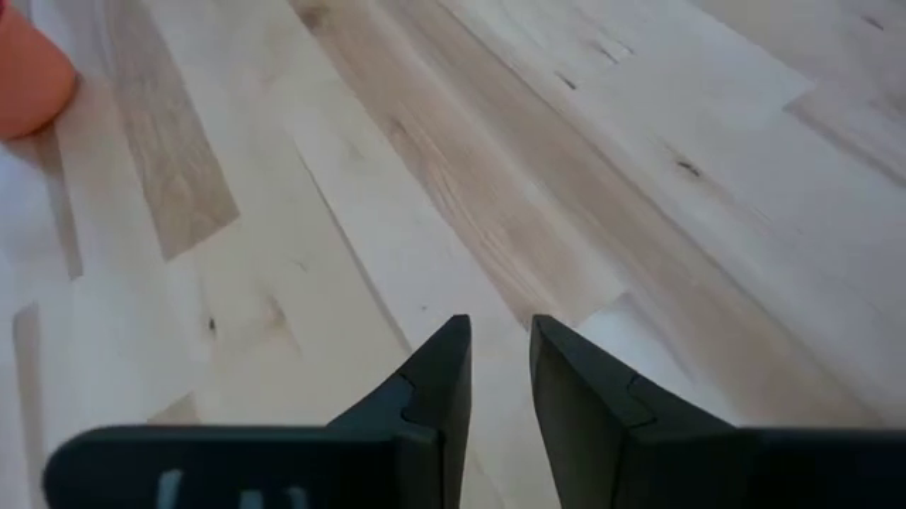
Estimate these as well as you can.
EE vertical move in image to aim at the orange cup = Up
the orange cup forward offset from the jaw tips along the gripper's axis = 22 centimeters
lateral correction for the orange cup = Left
